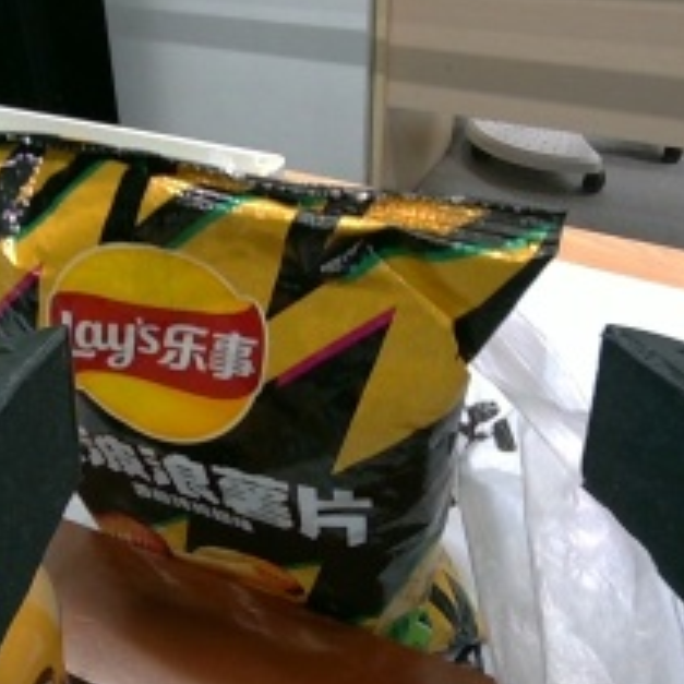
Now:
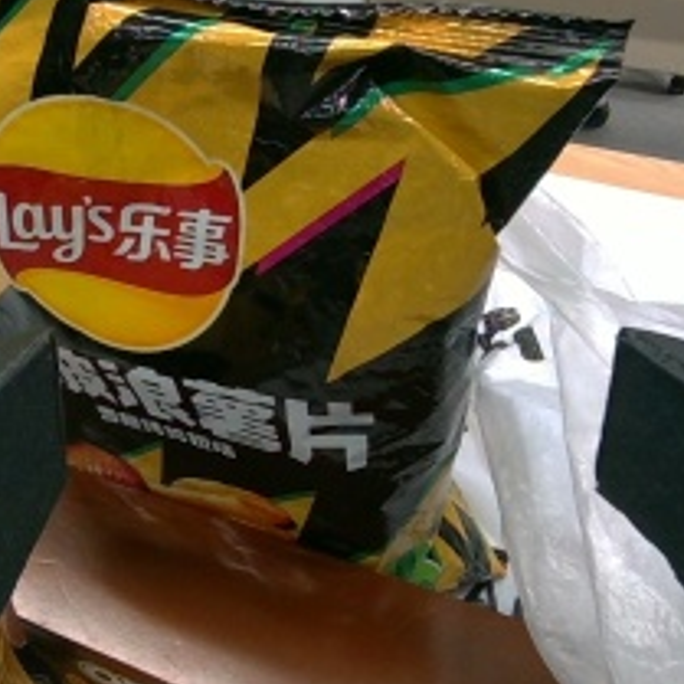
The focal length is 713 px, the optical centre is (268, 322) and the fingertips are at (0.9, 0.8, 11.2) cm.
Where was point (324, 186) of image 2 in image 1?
[332, 321]
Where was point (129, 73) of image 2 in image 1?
[179, 231]
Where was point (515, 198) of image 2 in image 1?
[482, 337]
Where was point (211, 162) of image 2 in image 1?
[242, 297]
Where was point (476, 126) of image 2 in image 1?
[450, 284]
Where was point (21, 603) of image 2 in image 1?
[65, 658]
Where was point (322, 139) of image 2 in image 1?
[331, 286]
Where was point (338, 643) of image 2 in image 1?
out of view
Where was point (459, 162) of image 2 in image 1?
[437, 311]
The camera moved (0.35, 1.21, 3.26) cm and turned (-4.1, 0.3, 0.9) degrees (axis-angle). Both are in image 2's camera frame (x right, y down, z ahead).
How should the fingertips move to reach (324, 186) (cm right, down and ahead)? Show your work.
In image 1: (332, 321)
Lens distortion: small
Without the rotation = (332, 321) rotated by (4.1, -0.3, -0.9) degrees = (328, 269)
Shift in y = 269 - 186 = 83 px
Pixels from centre = 269 - 322 = -53 px
Depth = (focal length · move down - pixels from centre · move ahead) / shift = (713 · 1.21 - (-53) · 3.26) / 83 = (862.73 - (-172.78)) / 83 = 1035.51 / 83 = 12.5 cm
Right of the camera = (x - centre x) · depth / focal length = (324 - 268) · 12.5 / 713 = 1.0 cm
Down from the camera = (y - centre y) · depth / focal length = (186 - 322) · 12.5 / 713 = -2.4 cm
Offset = (right, down, depth) - fingertips = (1.0, -2.4, 12.5) - (0.9, 0.8, 11.2) = (0.1, -3.2, 1.3) cm
Between the fingers? no
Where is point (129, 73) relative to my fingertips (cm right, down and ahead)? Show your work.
In image 1: (179, 231)
Lens distortion: small
Without the rotation = (179, 231) rotated by (4.1, -0.3, -0.9) degrees = (172, 180)
Shift in y = 180 - 73 = 107 px
Pixels from centre = 180 - 322 = -142 px
Depth = (focal length · move down - pixels from centre · move ahead) / shift = (713 · 1.21 - (-142) · 3.26) / 107 = (862.73 - (-462.92)) / 107 = 1325.65 / 107 = 12.4 cm
Right of the camera = (x - centre x) · depth / focal length = (129 - 268) · 12.4 / 713 = -2.4 cm
Down from the camera = (y - centre y) · depth / focal length = (73 - 322) · 12.4 / 713 = -4.3 cm
Offset = (right, down, depth) - fingertips = (-2.4, -4.3, 12.4) - (0.9, 0.8, 11.2) = (-3.3, -5.1, 1.2) cm
Between the fingers? no
